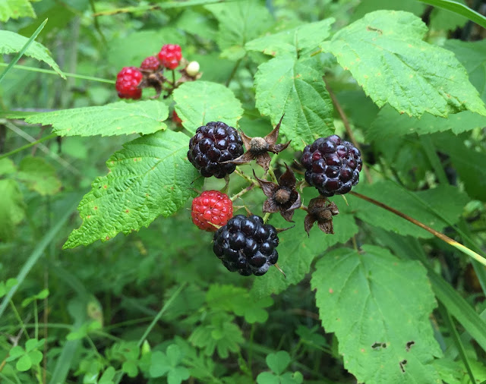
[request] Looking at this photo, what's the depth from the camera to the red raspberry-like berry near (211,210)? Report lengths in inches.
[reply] about 4.6 inches
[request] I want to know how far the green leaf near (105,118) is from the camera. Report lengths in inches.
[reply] about 4.9 inches
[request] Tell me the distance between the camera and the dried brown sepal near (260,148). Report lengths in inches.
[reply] about 4.5 inches
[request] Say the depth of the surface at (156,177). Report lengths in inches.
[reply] about 4.8 inches
